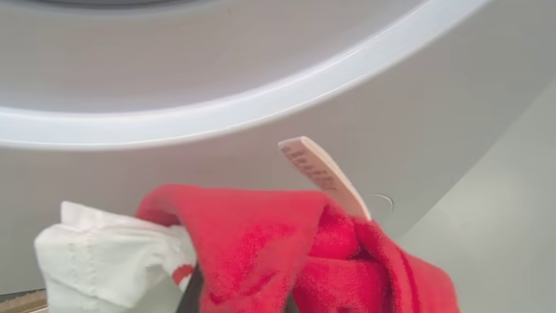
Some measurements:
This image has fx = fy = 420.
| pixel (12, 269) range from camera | 11.9 inches |
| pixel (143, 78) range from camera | 8.7 inches |
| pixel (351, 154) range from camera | 12.3 inches |
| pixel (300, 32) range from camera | 9.0 inches |
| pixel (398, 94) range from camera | 10.8 inches |
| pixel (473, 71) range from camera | 11.2 inches |
